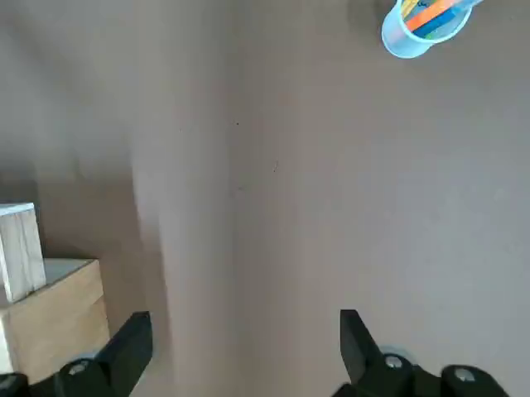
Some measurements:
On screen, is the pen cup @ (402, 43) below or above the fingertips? Above.
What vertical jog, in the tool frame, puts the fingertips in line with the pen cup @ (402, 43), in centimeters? Up by 23.9 cm.
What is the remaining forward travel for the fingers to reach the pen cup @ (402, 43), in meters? 0.322 m.
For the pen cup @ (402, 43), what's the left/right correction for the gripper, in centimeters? Right by 19.8 cm.
